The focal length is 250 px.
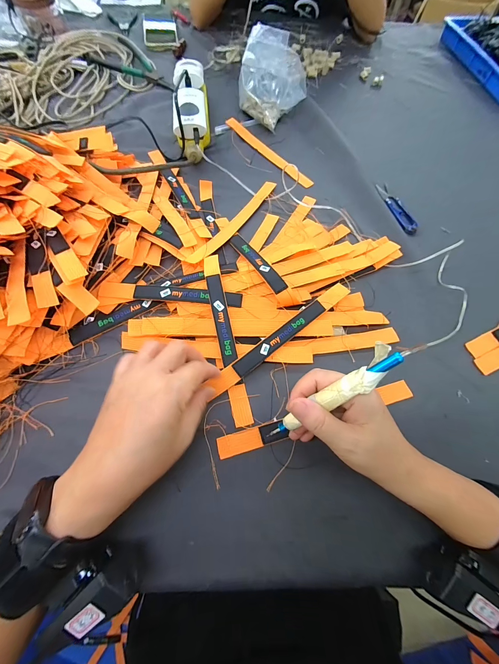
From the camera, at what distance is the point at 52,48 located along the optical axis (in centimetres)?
52.8

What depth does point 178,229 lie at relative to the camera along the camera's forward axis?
36.1cm

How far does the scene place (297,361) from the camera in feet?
0.964

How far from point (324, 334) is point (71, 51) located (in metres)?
0.797

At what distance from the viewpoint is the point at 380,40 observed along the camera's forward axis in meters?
0.654

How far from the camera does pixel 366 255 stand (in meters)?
0.370

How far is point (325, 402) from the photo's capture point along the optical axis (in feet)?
0.701

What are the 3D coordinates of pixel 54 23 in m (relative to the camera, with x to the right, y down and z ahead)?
(-0.437, -0.694, 0.568)

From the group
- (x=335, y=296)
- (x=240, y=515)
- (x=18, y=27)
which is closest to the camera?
(x=240, y=515)

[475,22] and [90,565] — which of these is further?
[475,22]

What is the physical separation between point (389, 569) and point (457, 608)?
0.152 ft

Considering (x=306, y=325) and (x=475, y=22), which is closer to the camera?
(x=306, y=325)

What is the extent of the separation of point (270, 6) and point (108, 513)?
1092 mm

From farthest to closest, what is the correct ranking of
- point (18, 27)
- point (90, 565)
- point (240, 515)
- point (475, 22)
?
point (475, 22) → point (18, 27) → point (240, 515) → point (90, 565)

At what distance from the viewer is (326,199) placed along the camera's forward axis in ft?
1.404

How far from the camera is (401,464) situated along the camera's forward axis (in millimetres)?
204

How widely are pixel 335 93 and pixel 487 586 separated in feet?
2.631

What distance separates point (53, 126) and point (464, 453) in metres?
0.803

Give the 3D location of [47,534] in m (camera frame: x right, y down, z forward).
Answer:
(-0.130, 0.131, 0.163)

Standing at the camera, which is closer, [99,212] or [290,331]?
[290,331]

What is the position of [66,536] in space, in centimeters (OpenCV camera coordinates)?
(-11.9, 13.3, 16.5)

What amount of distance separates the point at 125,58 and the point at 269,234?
591 mm

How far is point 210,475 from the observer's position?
248 mm
